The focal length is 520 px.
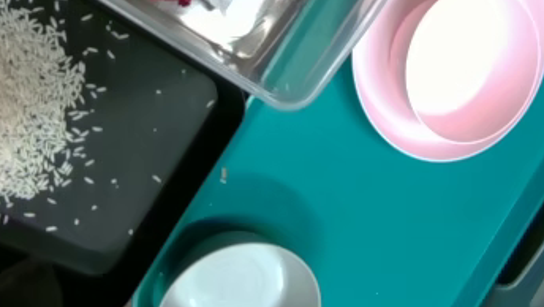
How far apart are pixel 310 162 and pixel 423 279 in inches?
6.66

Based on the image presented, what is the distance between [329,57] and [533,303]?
1.075 feet

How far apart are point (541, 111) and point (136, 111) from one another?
35.8cm

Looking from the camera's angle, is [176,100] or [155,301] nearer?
[176,100]

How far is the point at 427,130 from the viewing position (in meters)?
0.425

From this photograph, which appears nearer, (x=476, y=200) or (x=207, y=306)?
(x=207, y=306)

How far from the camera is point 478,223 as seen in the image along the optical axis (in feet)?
1.570

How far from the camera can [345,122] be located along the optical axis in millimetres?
407

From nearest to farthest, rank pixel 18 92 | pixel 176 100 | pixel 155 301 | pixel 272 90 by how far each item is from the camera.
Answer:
pixel 272 90, pixel 18 92, pixel 176 100, pixel 155 301

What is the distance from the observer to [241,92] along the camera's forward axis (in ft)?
1.207

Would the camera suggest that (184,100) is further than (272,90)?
Yes

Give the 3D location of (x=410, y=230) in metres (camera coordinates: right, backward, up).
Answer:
(0.124, -0.457, -0.068)

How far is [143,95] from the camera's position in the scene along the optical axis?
1.175 ft

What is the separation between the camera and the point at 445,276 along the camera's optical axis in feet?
1.593

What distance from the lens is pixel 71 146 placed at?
0.355 meters

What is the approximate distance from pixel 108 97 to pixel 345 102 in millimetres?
175

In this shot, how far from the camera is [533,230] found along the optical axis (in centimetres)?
47.8

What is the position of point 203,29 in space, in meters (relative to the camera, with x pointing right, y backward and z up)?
(-0.045, -0.341, 0.083)

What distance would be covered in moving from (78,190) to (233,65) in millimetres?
137

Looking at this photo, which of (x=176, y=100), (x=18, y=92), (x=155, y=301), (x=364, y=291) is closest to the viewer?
(x=18, y=92)

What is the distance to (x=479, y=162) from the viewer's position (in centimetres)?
45.7

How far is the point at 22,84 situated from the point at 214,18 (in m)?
0.128

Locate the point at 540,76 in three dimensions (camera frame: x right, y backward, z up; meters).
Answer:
(0.231, -0.422, 0.066)
